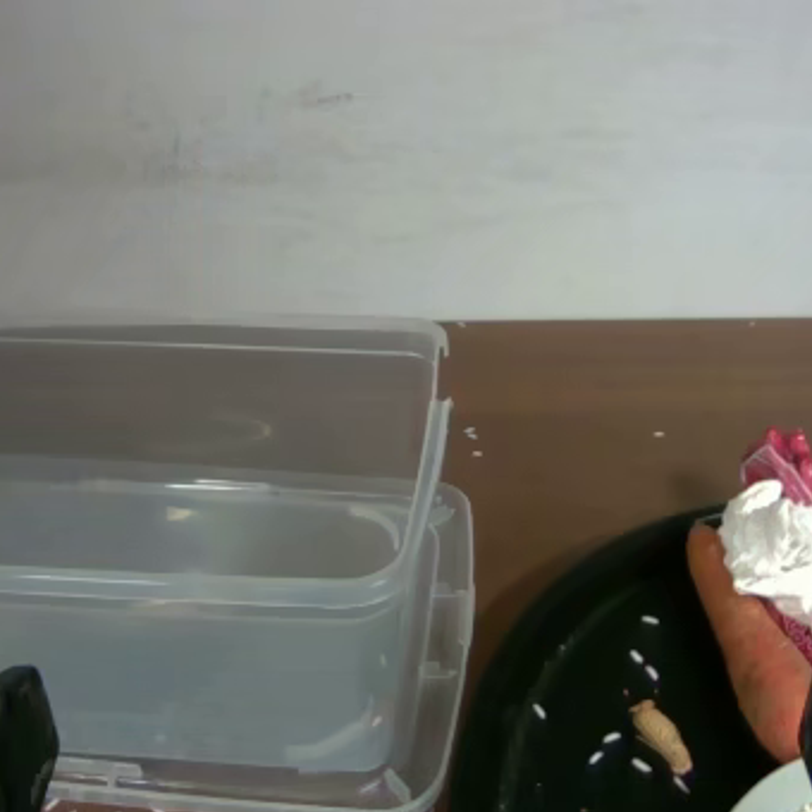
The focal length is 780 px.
If the round black tray located at (531, 791) were shoved to the left across the picture, would it head toward the middle or the edge?
The middle
Does the left half of the photo contain less or more of the round black tray located at (531, 791) than the right half?
Less
